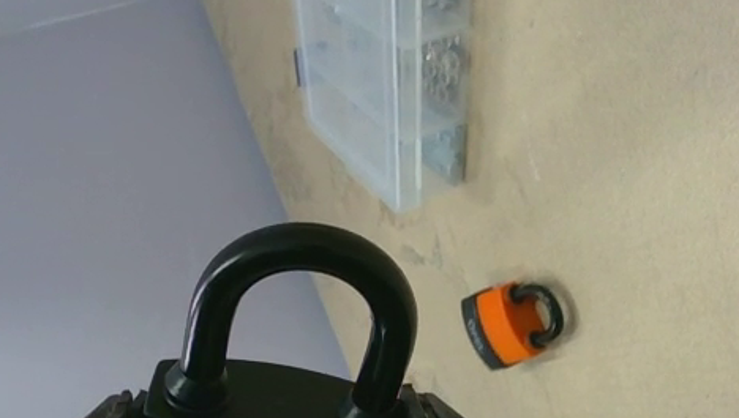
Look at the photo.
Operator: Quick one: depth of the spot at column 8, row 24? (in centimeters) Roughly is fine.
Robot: 78 cm
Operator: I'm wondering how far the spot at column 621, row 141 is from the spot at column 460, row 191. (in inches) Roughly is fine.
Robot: 5 in
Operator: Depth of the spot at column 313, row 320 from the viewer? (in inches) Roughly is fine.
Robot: 31 in
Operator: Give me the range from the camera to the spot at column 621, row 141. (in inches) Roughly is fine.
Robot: 11 in
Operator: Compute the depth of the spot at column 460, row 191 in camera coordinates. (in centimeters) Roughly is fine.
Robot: 42 cm
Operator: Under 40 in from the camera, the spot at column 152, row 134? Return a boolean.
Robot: True
